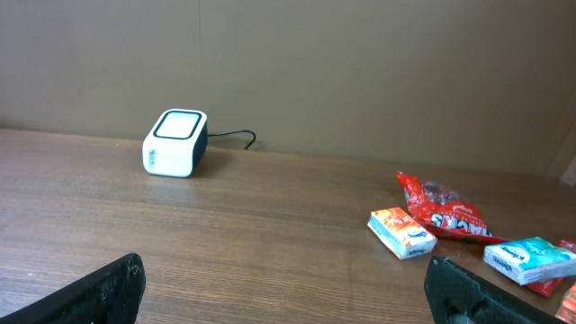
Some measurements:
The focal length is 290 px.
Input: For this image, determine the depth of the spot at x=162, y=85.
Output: 59.9 cm
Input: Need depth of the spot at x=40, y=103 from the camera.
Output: 63.7 cm
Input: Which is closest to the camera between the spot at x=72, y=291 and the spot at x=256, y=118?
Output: The spot at x=72, y=291
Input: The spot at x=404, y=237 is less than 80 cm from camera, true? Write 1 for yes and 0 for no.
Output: 1
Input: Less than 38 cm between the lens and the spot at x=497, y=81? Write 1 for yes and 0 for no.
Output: 0
